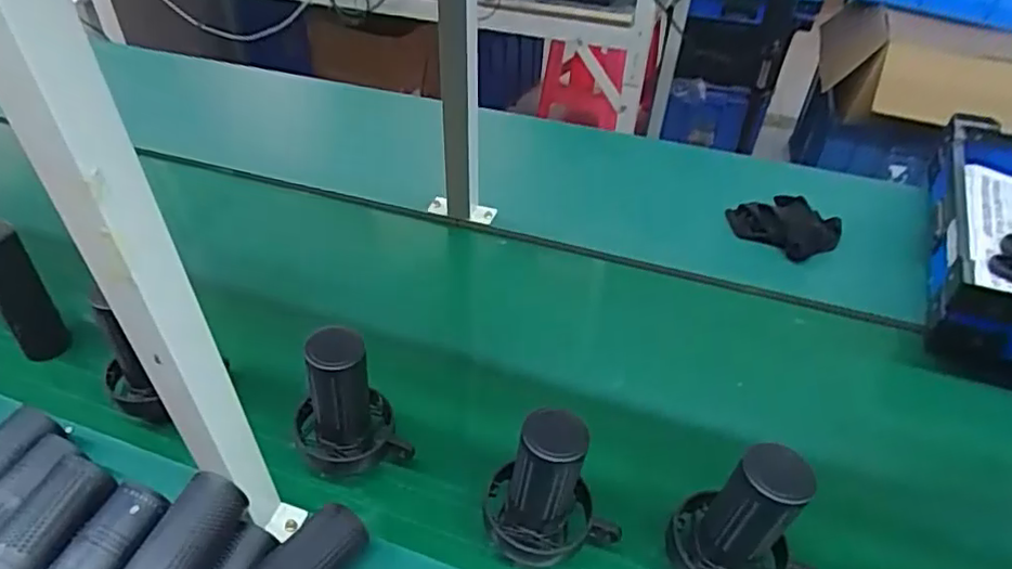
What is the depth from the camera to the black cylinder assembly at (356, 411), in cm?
62.2
